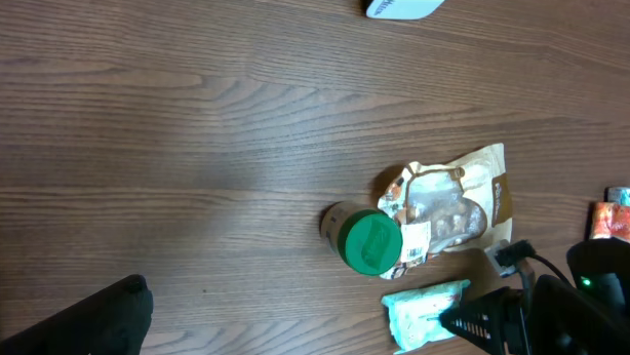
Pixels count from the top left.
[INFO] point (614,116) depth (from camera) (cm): 54.0
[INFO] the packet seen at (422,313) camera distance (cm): 43.6
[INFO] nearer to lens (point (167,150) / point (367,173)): point (167,150)
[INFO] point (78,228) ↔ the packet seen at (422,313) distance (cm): 41.4
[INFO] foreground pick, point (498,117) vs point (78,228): point (78,228)
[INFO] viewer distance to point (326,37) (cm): 39.3
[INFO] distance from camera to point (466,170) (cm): 43.6
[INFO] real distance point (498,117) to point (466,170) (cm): 10.7
